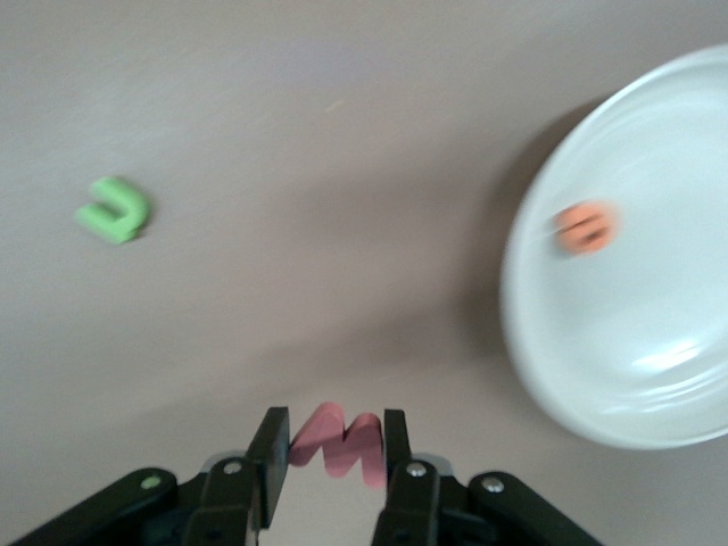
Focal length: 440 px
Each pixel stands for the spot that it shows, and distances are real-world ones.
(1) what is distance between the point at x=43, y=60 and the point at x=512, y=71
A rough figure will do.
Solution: About 0.21 meters, straight-line.
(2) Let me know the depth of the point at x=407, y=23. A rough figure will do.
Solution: Somewhere near 0.20 meters.
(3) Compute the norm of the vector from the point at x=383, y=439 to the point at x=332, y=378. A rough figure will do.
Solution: Just about 0.10 meters.
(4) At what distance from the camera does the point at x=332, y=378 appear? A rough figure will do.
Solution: Its depth is about 0.24 meters.
